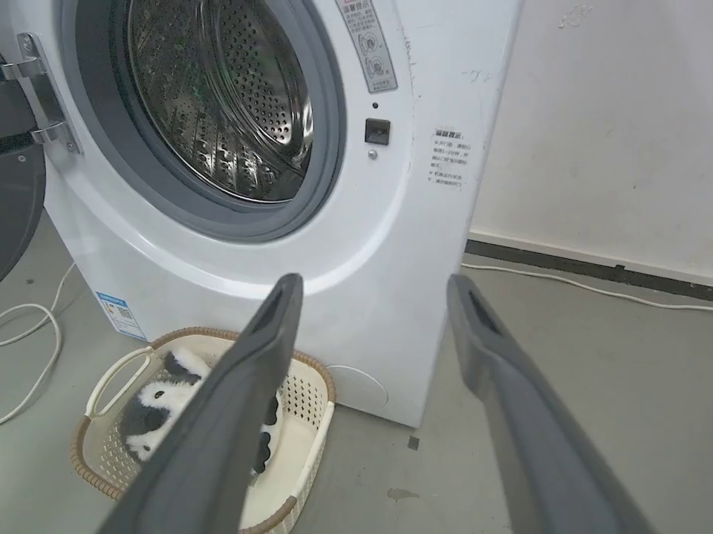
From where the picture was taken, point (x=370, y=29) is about three hundred nine millimetres away.
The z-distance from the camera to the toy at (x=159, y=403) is four hundred ninety-six millimetres.
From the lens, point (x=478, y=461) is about five hundred sixty-eight millimetres away.
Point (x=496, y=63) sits two hundred seventy-six millimetres from the camera.
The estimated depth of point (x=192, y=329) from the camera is five hundred seventy-five millimetres.
